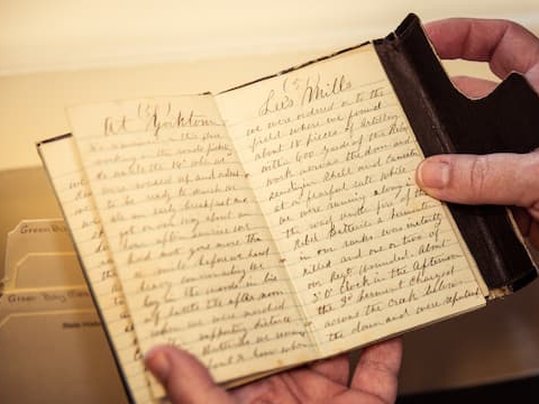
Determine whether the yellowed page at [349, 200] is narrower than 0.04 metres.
nope
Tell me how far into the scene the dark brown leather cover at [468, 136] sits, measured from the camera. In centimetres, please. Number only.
37.4
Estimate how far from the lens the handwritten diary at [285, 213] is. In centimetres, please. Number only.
35.6
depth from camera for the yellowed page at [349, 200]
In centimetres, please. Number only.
36.1
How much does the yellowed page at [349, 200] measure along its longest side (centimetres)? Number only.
12.8
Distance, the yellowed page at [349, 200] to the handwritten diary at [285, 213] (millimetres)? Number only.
30
